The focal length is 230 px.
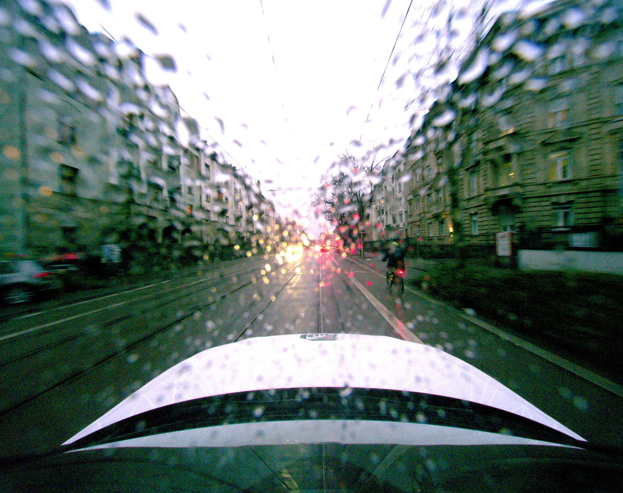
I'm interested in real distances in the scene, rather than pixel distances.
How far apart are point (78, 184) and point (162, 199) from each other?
8.04 m

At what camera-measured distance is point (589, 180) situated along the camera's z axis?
16.3 m

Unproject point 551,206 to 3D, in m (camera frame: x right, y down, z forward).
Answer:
(17.42, -2.79, 17.20)

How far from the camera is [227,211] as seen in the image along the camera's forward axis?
40886 millimetres

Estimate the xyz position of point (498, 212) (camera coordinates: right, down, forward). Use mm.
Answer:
(15296, -2694, 19499)

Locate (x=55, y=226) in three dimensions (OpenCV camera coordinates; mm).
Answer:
(-16918, -1160, 15127)

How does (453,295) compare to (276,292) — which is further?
(276,292)

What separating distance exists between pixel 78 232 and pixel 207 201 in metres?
19.8

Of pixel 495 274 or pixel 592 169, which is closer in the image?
pixel 495 274

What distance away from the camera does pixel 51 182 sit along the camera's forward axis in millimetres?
14987

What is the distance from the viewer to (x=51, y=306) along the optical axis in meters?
7.27

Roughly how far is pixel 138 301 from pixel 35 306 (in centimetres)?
312

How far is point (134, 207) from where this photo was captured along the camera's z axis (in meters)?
19.2

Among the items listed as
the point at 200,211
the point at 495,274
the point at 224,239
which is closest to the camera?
the point at 495,274

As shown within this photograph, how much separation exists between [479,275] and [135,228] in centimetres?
2307

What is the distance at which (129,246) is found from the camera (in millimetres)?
13994

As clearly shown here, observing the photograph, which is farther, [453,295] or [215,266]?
[215,266]

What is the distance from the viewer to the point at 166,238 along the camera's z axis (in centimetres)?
2532

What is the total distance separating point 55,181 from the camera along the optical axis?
15212 mm

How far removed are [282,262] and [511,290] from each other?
18.9 m

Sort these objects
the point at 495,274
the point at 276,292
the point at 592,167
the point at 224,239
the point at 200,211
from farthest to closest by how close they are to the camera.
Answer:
1. the point at 200,211
2. the point at 224,239
3. the point at 592,167
4. the point at 276,292
5. the point at 495,274

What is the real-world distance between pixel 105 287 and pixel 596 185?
29.9 meters

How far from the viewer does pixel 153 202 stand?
79.8 feet
